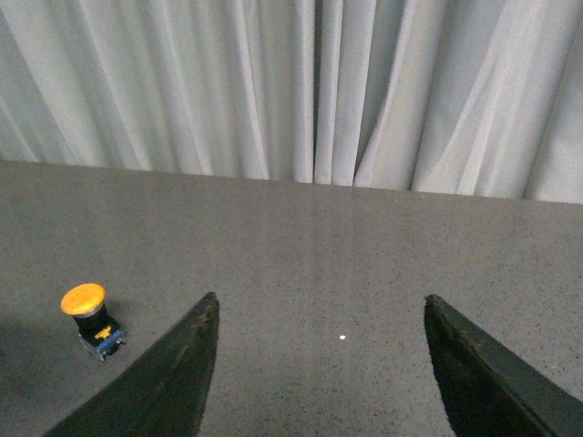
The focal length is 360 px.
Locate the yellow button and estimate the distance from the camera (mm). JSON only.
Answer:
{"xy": [88, 319], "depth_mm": 331}

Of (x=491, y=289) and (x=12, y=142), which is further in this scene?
(x=12, y=142)

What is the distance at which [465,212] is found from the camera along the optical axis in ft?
1.896

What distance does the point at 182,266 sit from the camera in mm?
481

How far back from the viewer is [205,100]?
671 millimetres

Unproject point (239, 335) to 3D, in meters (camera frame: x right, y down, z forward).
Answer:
(-0.055, 0.117, 0.378)

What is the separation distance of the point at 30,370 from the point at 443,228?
0.536 meters

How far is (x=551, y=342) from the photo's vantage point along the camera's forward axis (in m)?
0.358

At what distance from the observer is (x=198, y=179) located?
0.719 metres

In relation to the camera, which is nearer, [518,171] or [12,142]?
[518,171]

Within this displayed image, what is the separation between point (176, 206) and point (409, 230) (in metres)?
0.385

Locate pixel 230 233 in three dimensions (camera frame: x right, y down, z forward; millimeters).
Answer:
(-93, 16, 545)

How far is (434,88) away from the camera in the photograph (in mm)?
539

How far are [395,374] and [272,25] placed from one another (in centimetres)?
52.3

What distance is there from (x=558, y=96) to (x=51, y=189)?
0.870 m

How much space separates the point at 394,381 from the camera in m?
0.329

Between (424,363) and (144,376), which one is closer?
(144,376)

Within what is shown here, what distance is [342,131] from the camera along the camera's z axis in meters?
0.604
